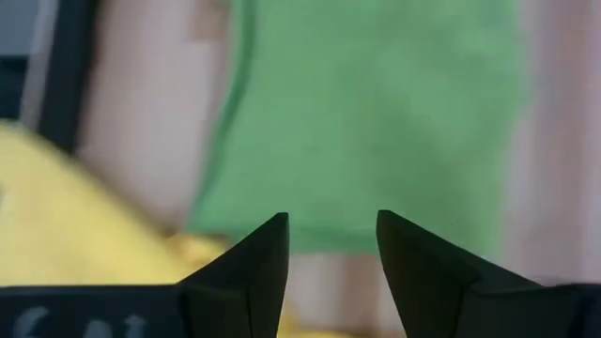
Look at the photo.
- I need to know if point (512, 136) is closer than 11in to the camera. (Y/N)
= Y
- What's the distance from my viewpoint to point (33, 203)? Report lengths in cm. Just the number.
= 18.3
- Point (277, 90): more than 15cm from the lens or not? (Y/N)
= Y
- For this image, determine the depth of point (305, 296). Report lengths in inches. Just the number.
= 7.9
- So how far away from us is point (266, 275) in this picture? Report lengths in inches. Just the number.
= 2.7
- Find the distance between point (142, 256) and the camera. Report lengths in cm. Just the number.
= 18.2
